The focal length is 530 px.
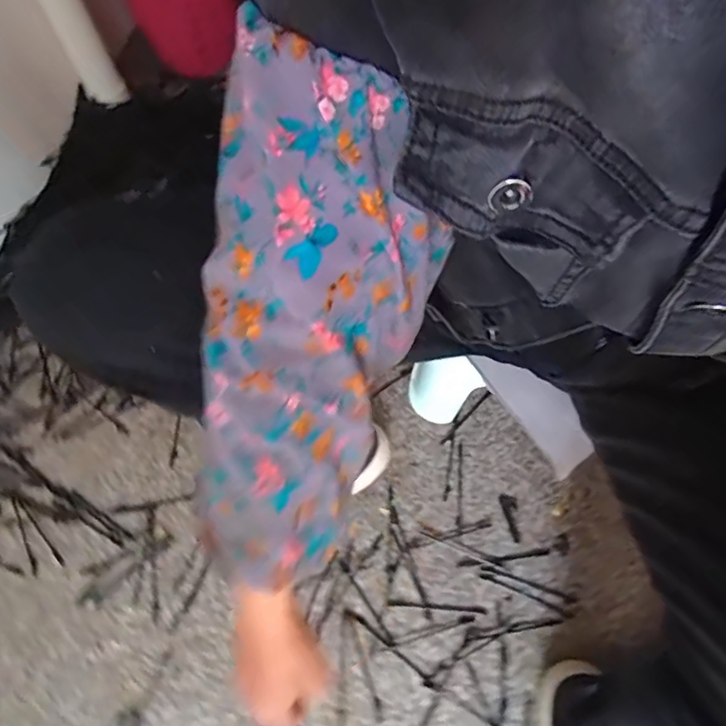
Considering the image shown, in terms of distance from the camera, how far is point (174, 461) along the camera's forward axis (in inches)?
27.72

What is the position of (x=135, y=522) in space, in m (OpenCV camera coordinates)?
(-0.290, 0.203, 0.672)

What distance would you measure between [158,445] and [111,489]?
0.079 meters

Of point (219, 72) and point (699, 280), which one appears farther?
point (219, 72)

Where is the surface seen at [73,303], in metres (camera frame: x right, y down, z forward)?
(-0.158, -0.032, 0.288)

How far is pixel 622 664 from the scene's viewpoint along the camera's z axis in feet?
1.967

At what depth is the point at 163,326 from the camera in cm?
31.6

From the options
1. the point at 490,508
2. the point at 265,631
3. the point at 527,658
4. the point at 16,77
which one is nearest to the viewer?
the point at 265,631

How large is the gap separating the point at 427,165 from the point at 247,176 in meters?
0.086

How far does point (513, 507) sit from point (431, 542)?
0.379ft

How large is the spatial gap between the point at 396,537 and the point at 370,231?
0.517m

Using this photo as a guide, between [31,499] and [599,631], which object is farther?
[31,499]

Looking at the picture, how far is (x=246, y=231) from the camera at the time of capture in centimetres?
23.2

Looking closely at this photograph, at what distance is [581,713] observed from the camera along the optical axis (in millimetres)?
502

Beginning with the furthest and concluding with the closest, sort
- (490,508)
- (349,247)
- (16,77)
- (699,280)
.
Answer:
(16,77), (490,508), (349,247), (699,280)

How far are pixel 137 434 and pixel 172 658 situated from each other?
0.280m

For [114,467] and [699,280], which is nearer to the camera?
[699,280]

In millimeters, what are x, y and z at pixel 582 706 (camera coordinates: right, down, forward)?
(212, 332, 508)

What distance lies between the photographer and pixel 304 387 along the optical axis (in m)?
0.274

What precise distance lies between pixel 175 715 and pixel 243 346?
20.98 inches

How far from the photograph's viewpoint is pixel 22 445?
711 millimetres

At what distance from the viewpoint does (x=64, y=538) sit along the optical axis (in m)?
0.667

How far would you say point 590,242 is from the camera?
0.204 meters
